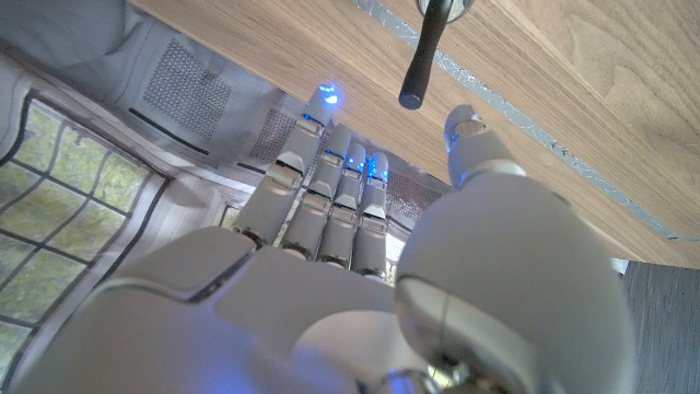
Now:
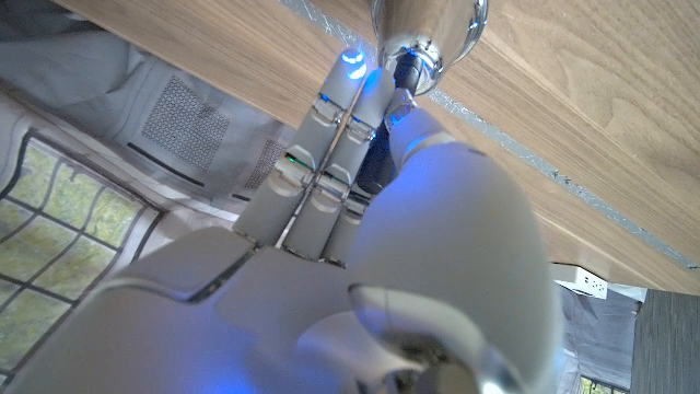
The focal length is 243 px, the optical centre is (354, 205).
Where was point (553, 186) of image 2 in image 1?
[551, 158]
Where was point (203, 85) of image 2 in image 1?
[204, 50]
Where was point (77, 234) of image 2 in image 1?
[85, 199]
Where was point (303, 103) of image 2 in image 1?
[308, 70]
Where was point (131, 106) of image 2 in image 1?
[131, 70]
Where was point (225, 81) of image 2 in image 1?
[228, 46]
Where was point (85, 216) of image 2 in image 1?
[93, 180]
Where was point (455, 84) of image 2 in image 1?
[464, 51]
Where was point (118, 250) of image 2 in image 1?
[127, 214]
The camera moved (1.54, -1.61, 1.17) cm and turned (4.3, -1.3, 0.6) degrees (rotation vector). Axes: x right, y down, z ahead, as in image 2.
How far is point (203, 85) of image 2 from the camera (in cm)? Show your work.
Match in image 1: (204, 50)
Lens distortion: small, but non-square pixels can throw off triangulation
Depth by eye ~ 43.4 cm
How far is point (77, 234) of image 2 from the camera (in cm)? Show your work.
Match in image 1: (85, 199)
Lens distortion: small
Corrected for the turn = (85, 199) rotated by (-4.3, 1.3, -0.6) degrees = (97, 220)
Parallax in x = 97 - 77 = 20 px
Pixels from centre = 97 - 354 = -257 px
Depth = (focal length * move right - pixels from centre * move ahead) / parallax = (243 * 1.54 - (-257) * 1.17) / 20 = (374.22 - (-300.69)) / 20 = 674.91 / 20 = 33.7 cm
